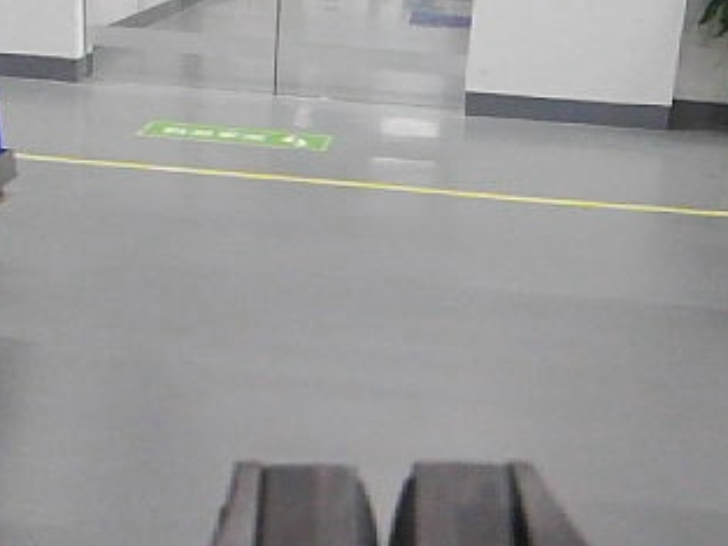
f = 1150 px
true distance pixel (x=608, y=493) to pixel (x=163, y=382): 91cm
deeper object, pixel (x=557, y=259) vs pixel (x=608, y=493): pixel (x=557, y=259)
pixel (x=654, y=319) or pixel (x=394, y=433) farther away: pixel (x=654, y=319)
